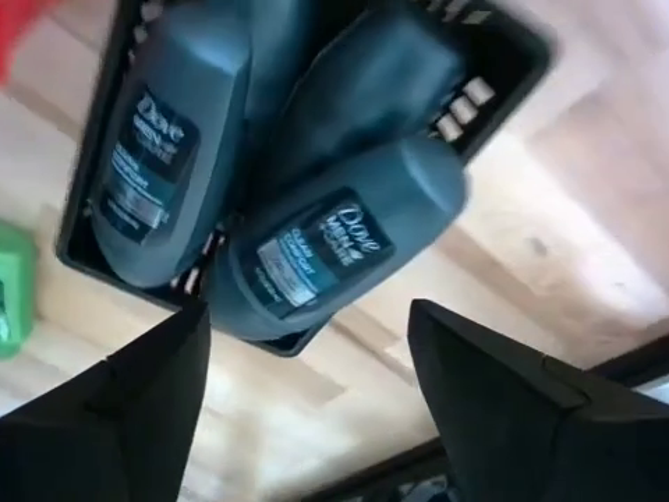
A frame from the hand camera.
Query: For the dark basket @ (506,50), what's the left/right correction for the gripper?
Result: right by 5.3 centimetres
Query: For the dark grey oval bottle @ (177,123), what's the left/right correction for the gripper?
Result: left by 3.7 centimetres
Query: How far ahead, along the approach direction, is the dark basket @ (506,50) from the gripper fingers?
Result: 4.1 centimetres
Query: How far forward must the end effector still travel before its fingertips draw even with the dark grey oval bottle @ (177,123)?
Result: 3.2 centimetres
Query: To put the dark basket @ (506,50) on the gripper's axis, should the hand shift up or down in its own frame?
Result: up
